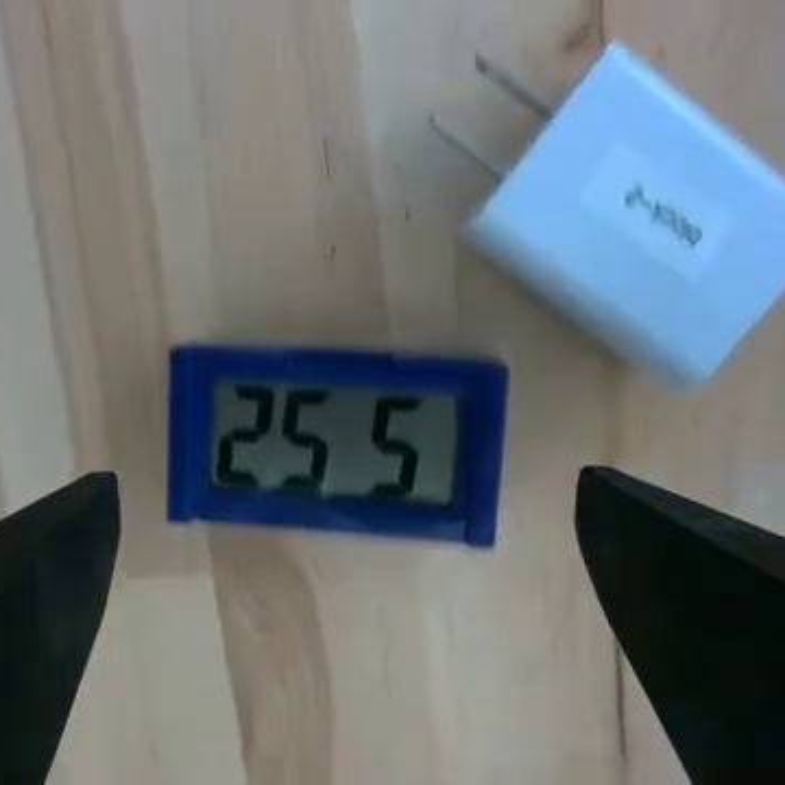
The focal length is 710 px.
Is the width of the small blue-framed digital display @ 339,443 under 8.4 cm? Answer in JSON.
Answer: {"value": true}
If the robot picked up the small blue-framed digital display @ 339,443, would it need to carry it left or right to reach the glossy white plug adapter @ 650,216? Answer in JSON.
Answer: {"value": "right"}
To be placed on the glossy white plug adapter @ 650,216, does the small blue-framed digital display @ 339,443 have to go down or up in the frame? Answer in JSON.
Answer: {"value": "up"}
